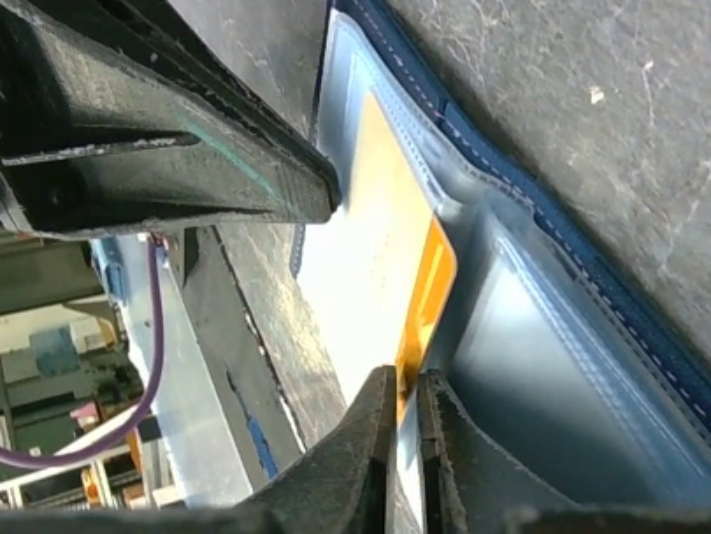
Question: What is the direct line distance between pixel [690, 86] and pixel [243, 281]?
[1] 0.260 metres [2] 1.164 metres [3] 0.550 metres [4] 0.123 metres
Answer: [1] 0.260 metres

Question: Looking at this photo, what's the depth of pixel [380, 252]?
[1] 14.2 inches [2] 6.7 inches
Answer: [2] 6.7 inches

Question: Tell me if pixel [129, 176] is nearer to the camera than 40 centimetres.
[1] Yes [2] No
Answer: [1] Yes

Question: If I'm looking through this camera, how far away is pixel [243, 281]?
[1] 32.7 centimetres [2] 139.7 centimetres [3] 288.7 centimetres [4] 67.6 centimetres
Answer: [1] 32.7 centimetres

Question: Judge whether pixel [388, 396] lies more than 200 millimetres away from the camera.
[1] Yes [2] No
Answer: [2] No

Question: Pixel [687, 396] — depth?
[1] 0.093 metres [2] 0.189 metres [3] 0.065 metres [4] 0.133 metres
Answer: [1] 0.093 metres

